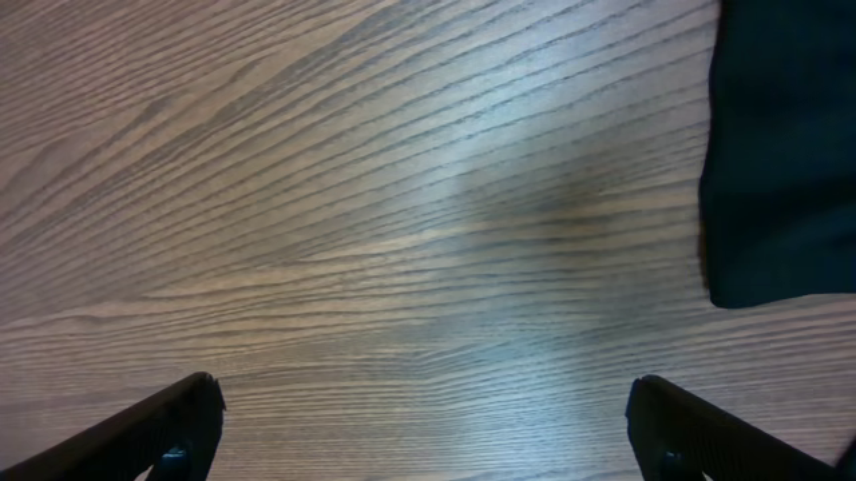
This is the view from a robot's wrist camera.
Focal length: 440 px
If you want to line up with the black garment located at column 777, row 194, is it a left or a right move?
Confirmed: right.

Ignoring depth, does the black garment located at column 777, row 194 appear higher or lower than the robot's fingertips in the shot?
The black garment located at column 777, row 194 is higher in the shot.

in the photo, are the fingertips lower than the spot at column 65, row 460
No.

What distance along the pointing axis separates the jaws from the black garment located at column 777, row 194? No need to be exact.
Close to 12 cm.

